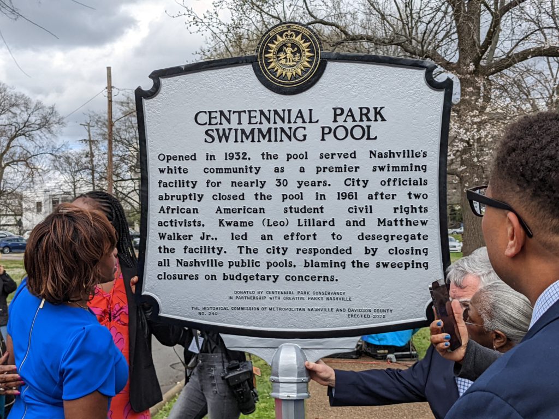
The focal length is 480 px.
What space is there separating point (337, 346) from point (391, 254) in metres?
0.53

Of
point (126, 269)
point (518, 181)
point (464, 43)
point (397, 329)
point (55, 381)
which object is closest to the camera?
point (518, 181)

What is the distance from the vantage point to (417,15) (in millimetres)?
11000

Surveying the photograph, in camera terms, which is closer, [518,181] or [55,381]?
[518,181]

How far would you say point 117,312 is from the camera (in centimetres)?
272

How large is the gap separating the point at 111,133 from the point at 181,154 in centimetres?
2067

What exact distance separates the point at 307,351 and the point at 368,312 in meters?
0.37

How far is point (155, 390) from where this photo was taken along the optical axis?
2.72 metres

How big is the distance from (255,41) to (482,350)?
1036 centimetres

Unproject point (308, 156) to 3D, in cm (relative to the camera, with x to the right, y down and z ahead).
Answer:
(15, -27, 240)

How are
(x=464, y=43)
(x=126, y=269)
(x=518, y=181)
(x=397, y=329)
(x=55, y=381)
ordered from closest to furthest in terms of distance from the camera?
(x=518, y=181) → (x=55, y=381) → (x=397, y=329) → (x=126, y=269) → (x=464, y=43)

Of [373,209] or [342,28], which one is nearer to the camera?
[373,209]

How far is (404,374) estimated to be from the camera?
8.05 feet

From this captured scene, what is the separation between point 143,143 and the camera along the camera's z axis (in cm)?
255

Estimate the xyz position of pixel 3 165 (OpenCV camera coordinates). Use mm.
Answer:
(-19042, -3070, 33281)

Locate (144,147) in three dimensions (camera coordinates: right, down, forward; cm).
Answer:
(-71, -33, 256)

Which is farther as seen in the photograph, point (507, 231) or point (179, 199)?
point (179, 199)

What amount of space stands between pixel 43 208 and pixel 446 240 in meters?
45.8

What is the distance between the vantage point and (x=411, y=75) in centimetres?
233

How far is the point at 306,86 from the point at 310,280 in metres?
0.96

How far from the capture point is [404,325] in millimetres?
2330

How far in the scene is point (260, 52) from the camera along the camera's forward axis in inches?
94.8

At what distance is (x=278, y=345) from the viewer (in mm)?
2439
